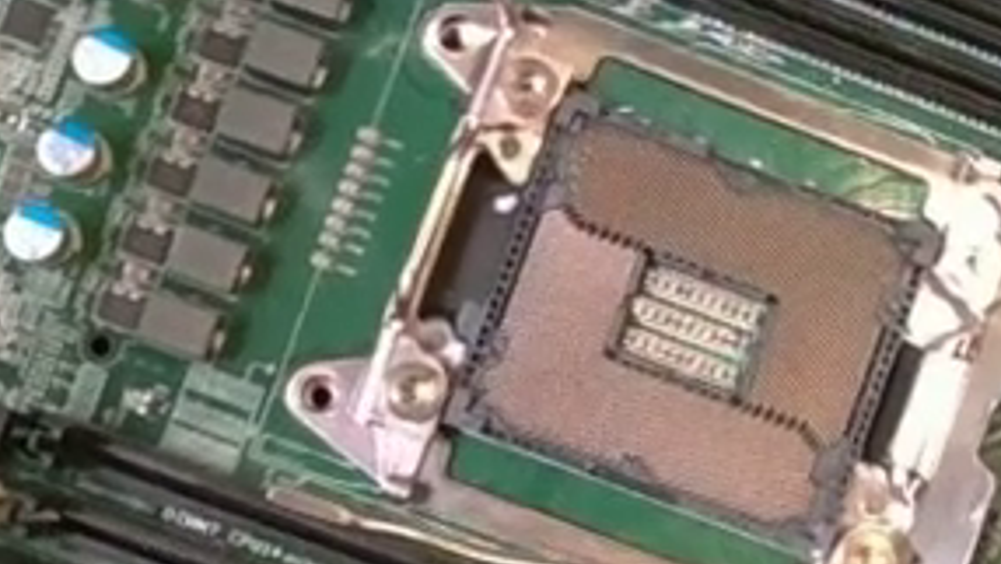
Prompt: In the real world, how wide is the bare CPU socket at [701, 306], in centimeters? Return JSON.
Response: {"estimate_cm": 5.7}

